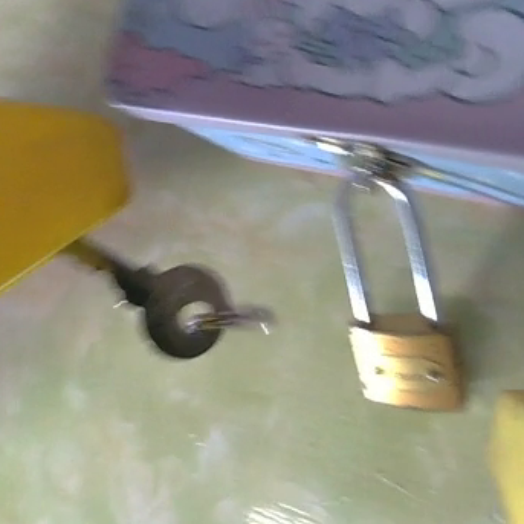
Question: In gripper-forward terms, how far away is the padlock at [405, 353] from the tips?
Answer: 6.8 cm from the fingertips.

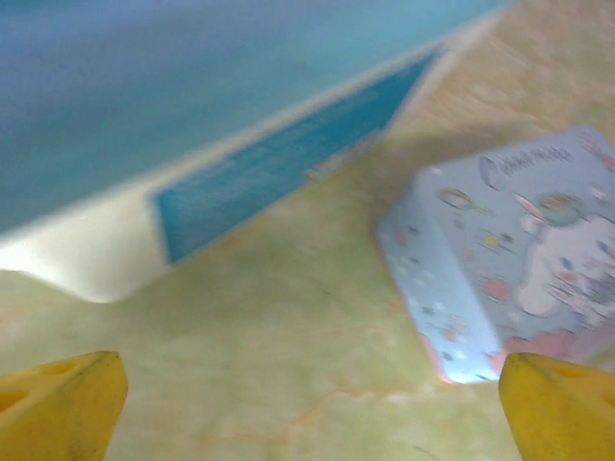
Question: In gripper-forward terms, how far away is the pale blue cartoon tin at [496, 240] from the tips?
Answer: 11.9 cm from the fingertips.

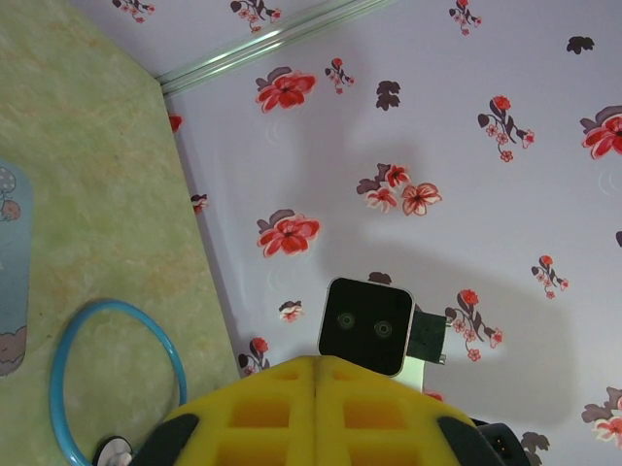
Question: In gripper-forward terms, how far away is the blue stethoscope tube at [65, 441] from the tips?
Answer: 9.8 cm from the fingertips.

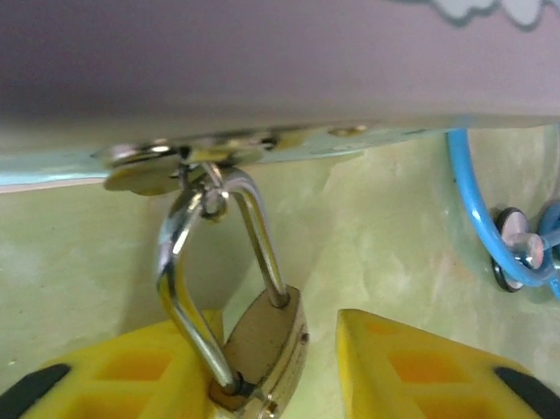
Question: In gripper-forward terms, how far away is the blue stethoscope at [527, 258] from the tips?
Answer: 8.8 cm from the fingertips.

